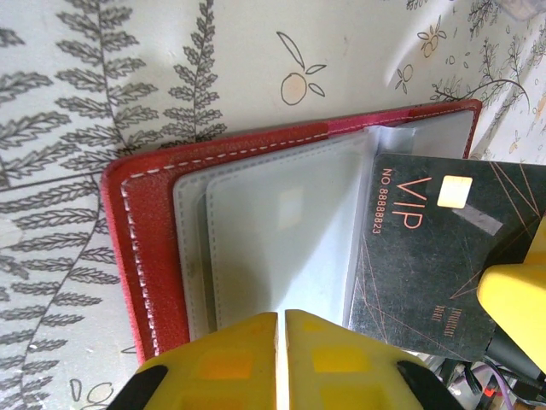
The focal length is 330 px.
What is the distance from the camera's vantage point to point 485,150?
0.625 ft

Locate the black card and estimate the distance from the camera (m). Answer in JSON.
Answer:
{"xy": [444, 257], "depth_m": 0.111}

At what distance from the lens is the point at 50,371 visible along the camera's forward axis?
0.226 feet

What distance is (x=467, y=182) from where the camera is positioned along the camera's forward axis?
101mm

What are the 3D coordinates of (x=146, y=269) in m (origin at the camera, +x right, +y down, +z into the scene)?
(-0.026, 0.013, 0.067)

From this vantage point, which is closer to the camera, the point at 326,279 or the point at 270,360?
the point at 270,360

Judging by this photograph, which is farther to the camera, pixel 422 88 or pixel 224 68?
pixel 422 88

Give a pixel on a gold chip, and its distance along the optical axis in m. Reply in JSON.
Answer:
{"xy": [454, 190], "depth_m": 0.103}

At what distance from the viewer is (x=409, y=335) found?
0.411ft

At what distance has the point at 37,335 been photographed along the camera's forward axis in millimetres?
64

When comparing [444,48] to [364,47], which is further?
[444,48]

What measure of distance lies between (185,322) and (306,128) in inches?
2.23

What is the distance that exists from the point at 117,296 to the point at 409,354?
0.063 metres

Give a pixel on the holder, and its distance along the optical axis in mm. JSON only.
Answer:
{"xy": [141, 257], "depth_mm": 66}

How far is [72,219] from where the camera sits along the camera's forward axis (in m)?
0.061

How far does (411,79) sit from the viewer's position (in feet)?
0.380

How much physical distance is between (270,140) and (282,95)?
1.2cm

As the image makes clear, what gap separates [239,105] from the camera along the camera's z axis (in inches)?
2.96

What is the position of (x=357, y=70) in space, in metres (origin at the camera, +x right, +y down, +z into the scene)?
(0.023, -0.039, 0.096)

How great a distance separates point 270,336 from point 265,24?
0.225 feet
